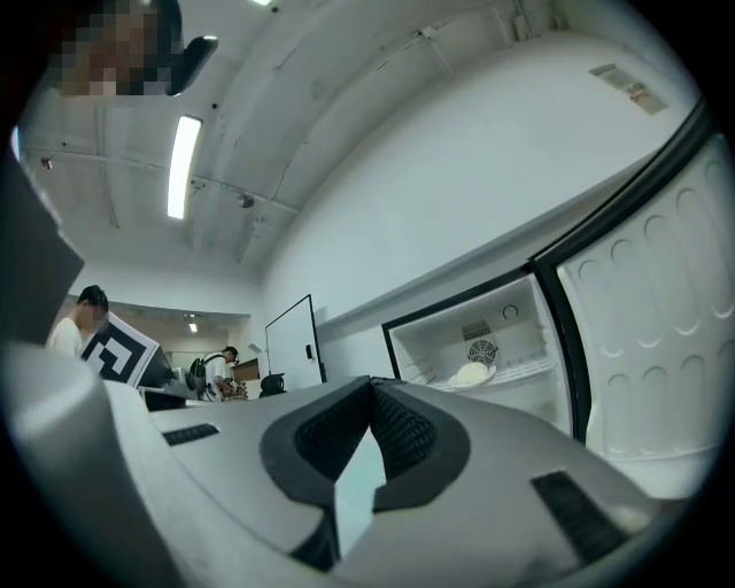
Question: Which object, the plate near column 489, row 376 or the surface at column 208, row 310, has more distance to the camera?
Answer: the surface at column 208, row 310

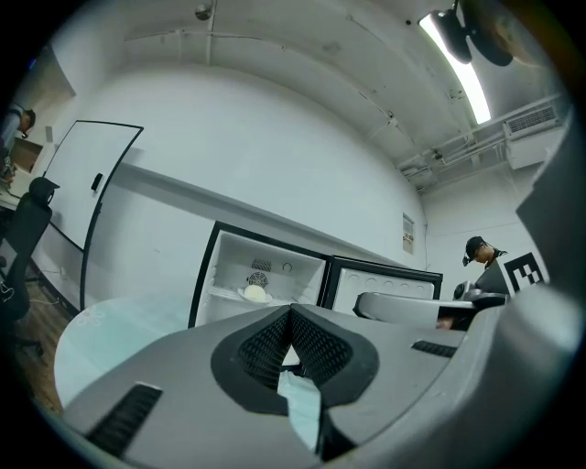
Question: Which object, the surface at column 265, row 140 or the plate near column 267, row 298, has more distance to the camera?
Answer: the surface at column 265, row 140

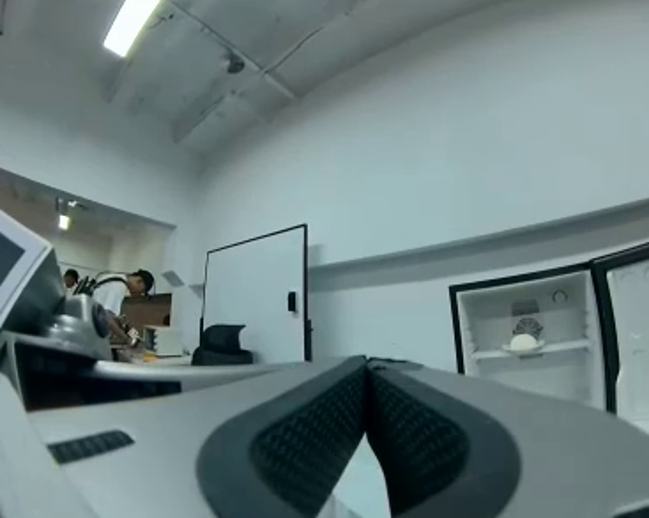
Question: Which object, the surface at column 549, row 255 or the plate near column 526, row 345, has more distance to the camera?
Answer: the surface at column 549, row 255

